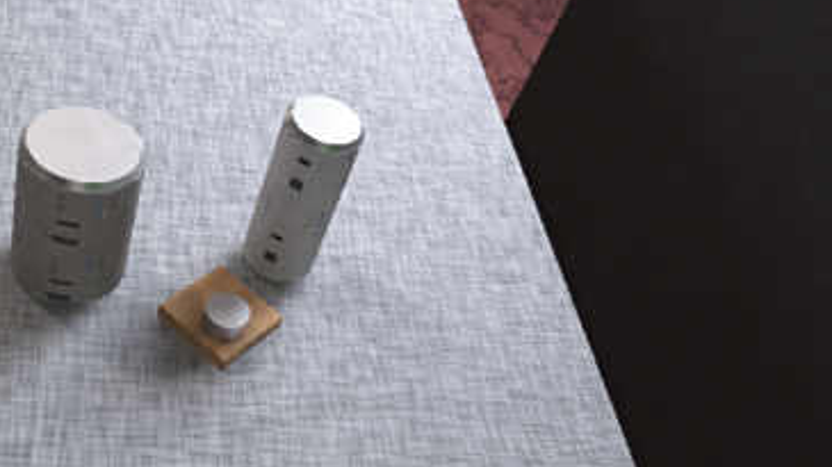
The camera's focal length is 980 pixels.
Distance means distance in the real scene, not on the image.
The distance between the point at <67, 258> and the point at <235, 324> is 0.113 metres.
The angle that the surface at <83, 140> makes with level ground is 0 deg.
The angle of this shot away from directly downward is 50 deg.
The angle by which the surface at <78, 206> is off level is 90 deg.
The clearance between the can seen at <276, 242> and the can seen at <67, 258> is 0.086 metres.
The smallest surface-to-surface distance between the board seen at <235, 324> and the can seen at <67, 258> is 0.032 metres.
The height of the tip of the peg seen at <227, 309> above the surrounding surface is 0.017 metres.
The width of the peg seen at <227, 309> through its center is 0.030 metres.
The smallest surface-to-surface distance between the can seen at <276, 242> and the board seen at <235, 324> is 0.021 metres.
